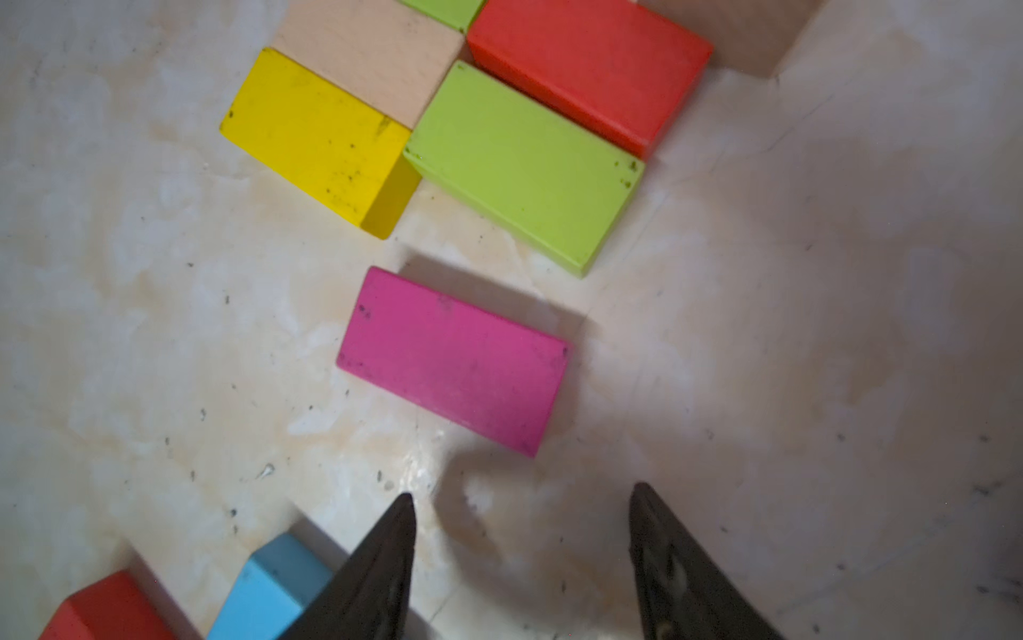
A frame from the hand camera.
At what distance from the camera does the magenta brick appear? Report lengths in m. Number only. 0.094
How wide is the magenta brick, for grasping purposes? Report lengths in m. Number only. 0.028
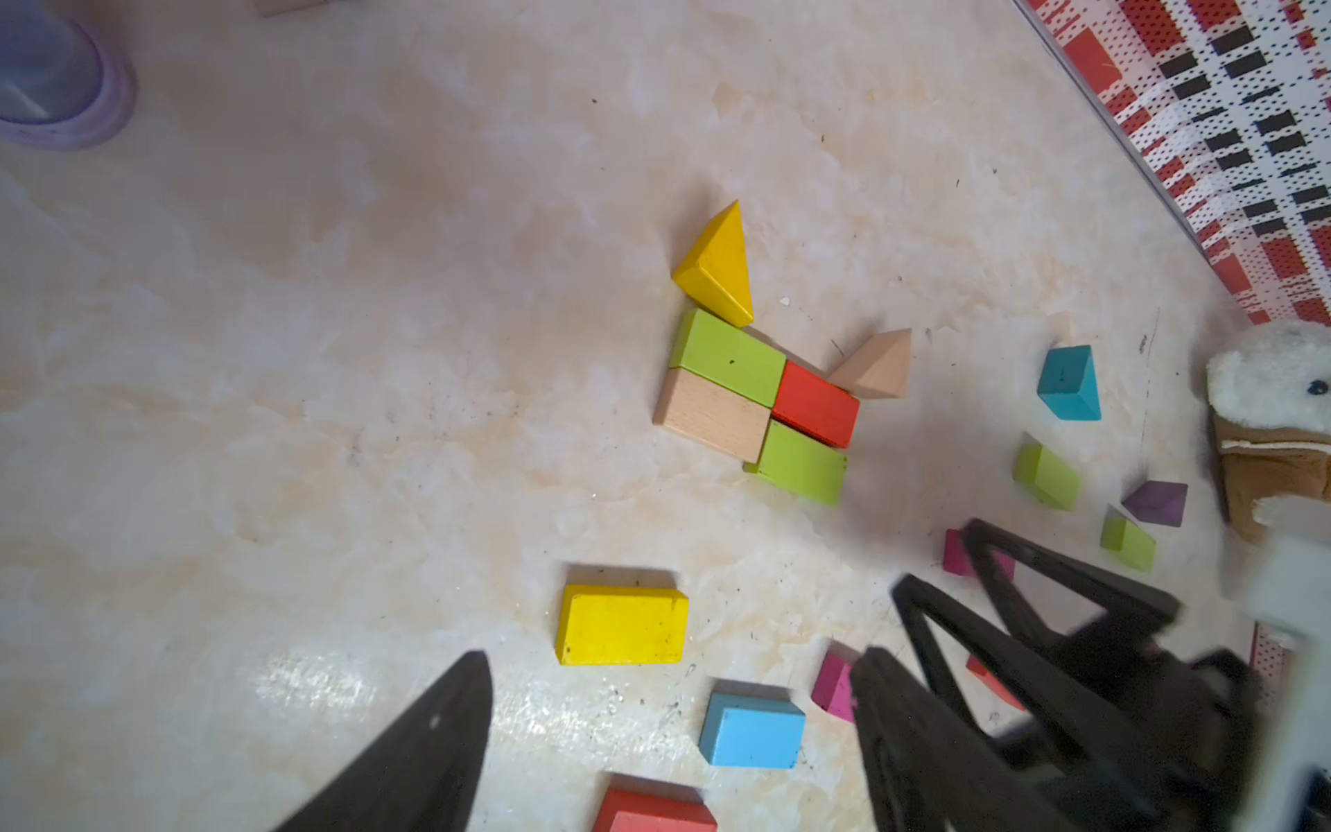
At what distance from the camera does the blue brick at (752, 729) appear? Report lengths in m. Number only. 0.250
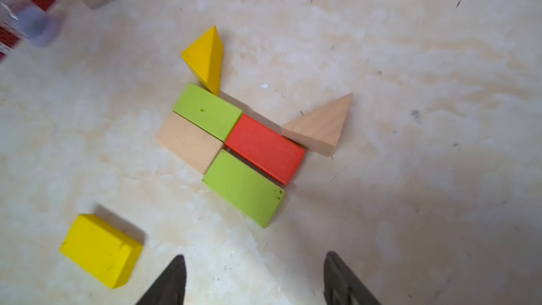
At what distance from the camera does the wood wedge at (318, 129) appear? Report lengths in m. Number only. 0.155
